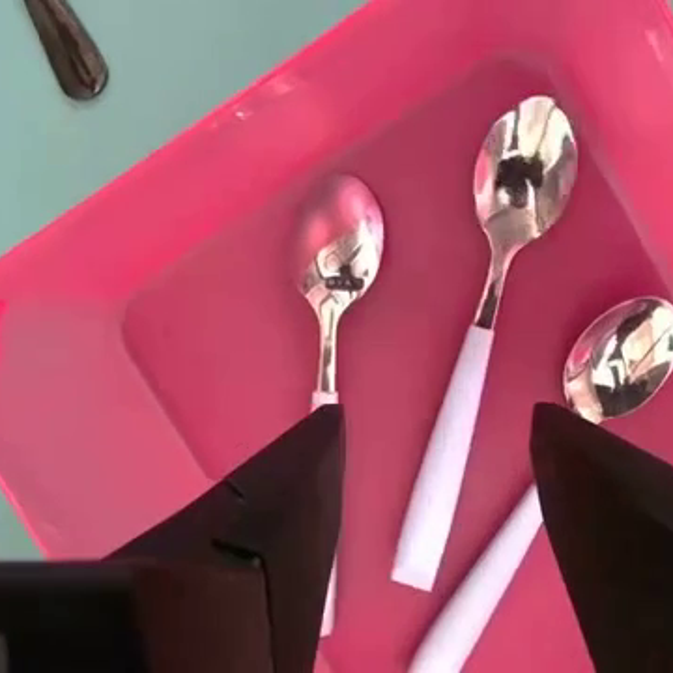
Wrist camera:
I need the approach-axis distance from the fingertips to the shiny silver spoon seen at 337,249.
9.6 cm
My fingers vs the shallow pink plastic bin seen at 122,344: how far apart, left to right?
left: 10.4 cm
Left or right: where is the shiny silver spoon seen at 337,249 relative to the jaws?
left
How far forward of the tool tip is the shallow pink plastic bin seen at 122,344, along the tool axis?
9.9 cm
